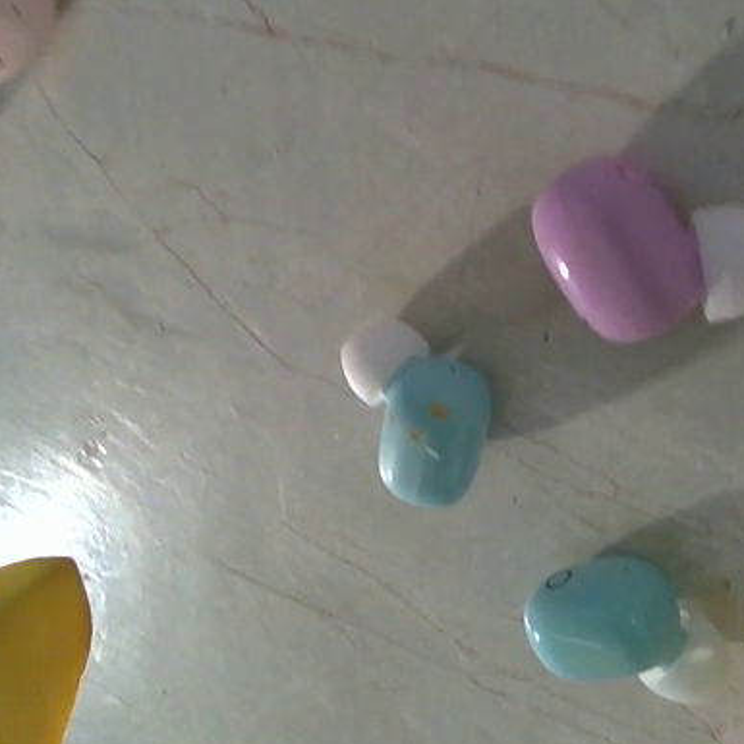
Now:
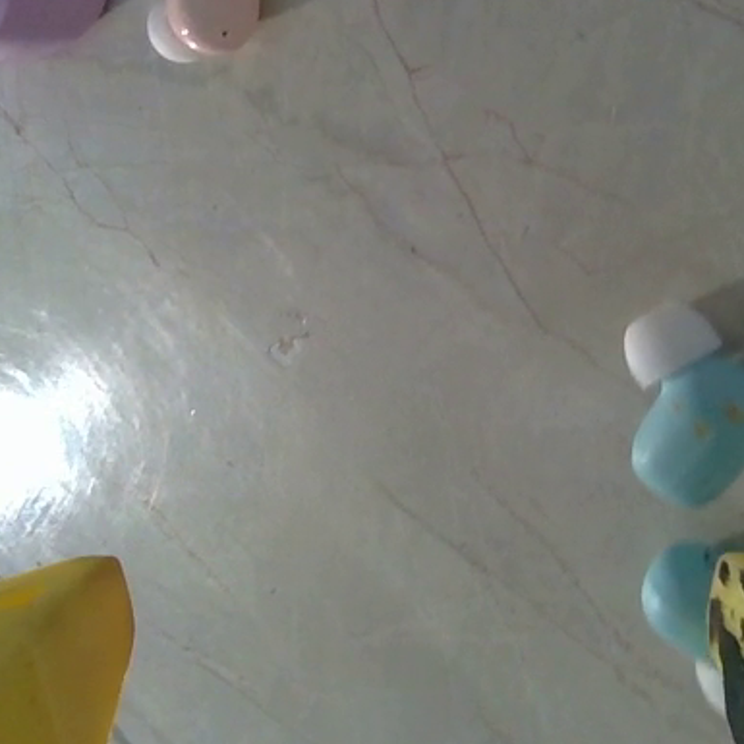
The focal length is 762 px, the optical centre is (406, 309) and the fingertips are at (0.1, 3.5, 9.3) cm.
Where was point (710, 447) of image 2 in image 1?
[429, 447]
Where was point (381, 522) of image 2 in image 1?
[230, 595]
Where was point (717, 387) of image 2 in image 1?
[422, 388]
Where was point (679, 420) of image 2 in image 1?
[398, 429]
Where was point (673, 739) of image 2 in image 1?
[540, 728]
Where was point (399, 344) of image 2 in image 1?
[182, 420]
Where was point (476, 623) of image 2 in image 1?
[342, 668]
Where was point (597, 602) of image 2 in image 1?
[431, 617]
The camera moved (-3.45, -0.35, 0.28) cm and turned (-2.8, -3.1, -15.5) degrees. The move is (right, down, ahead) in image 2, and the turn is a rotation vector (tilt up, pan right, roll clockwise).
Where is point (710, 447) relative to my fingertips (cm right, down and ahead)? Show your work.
In image 1: (429, 447)
Lens distortion: small
Without the rotation = (429, 447) rotated by (2.8, 3.1, 15.5) degrees = (437, 416)
Disparity in x = 437 − 710 = -273 px
Pixels from centre = 437 − 406 = 31 px
Depth = (focal length × move right − pixels from centre × move ahead) / disparity = (762 × (-3.45) − 31 × 0.28) / (-273) = (-2628.9 − 8.68) / (-273) = -2637.58 / (-273) = 9.7 cm
Right of the camera = (x − centre x) × depth / focal length = (710 − 406) × 9.7 / 762 = 3.9 cm
Down from the camera = (y − centre y) × depth / focal length = (447 − 309) × 9.7 / 762 = 1.8 cm
From the fingertips = (right, down, depth) − fingertips = (3.9, 1.8, 9.7) − (0.1, 3.5, 9.3) = (3.8, -1.7, 0.4) cm
If I closed now, would that point be between the fingertips? maybe
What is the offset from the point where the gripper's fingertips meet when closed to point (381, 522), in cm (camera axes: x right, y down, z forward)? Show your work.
In image 1: (230, 595)
Lens distortion: small
Without the rotation = (230, 595) rotated by (2.8, 3.1, 15.5) degrees = (212, 500)
Disparity in x = 212 − 381 = -169 px
Pixels from centre = 212 − 406 = -194 px
Depth = (focal length × move right − pixels from centre × move ahead) / disparity = (762 × (-3.45) − (-194) × 0.28) / (-169) = (-2628.9 − (-54.32)) / (-169) = -2574.58 / (-169) = 15.2 cm
Right of the camera = (x − centre x) × depth / focal length = (381 − 406) × 15.2 / 762 = -0.5 cm
Down from the camera = (y − centre y) × depth / focal length = (522 − 309) × 15.2 / 762 = 4.2 cm
From the fingertips = (right, down, depth) − fingertips = (-0.5, 4.2, 15.2) − (0.1, 3.5, 9.3) = (-0.6, 0.7, 5.9) cm
If I closed now, would that point be between the fingertips? no
